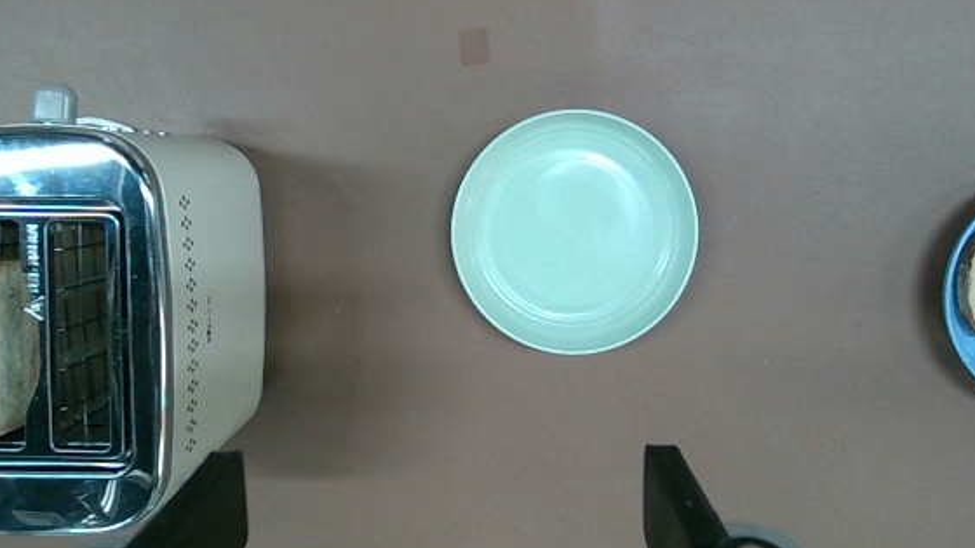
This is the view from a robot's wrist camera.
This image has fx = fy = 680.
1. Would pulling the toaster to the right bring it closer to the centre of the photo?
Yes
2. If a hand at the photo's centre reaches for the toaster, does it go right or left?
Left
